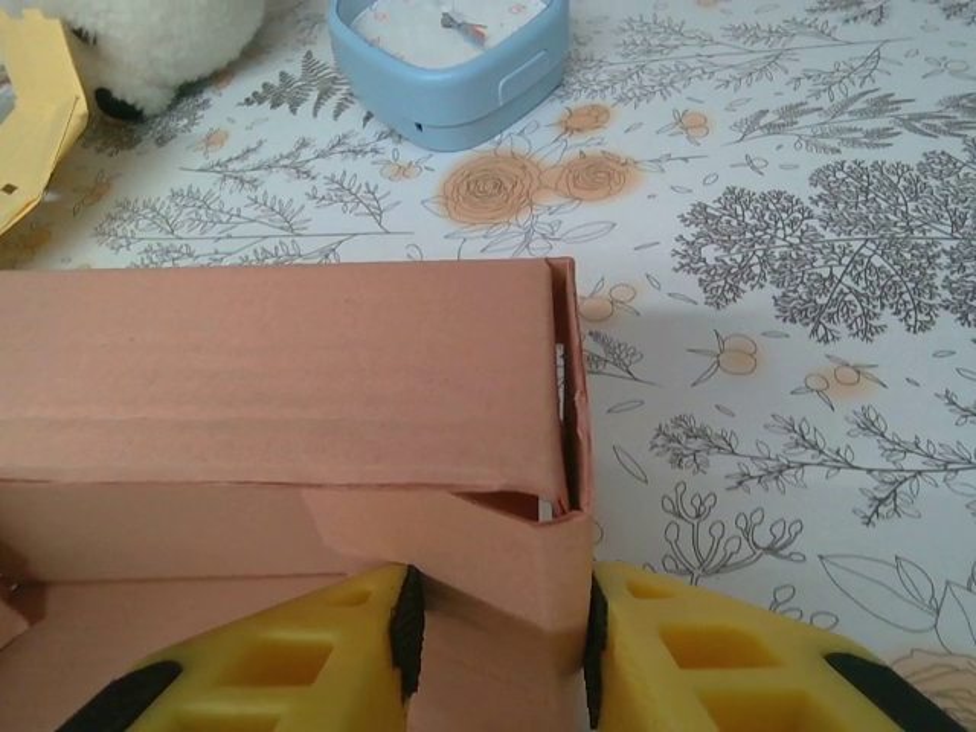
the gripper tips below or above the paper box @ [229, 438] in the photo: below
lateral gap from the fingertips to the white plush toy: left: 6.6 in
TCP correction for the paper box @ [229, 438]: left: 1.6 in, up: 1.0 in
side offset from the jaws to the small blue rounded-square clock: left: 0.7 in
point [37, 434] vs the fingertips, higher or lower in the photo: higher
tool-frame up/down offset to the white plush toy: up: 3.5 in
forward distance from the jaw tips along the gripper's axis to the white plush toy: 9.9 in
